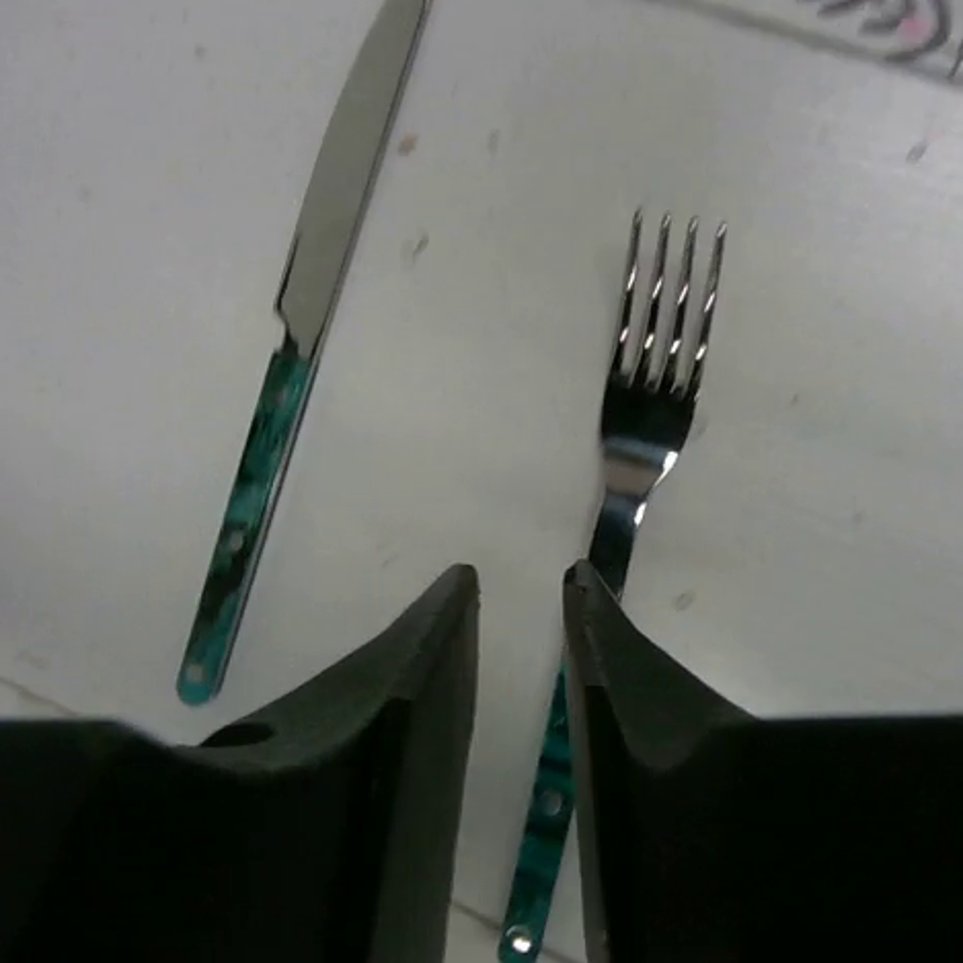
(1) Which horizontal direction in the camera image points from the knife at column 354, row 142 toward the fork at column 651, row 393: left or right?
Solution: right
(2) Sweeping a sheet leftward across the whole view, which ends up covered last: the knife at column 354, row 142 or the fork at column 651, row 393?
Solution: the knife
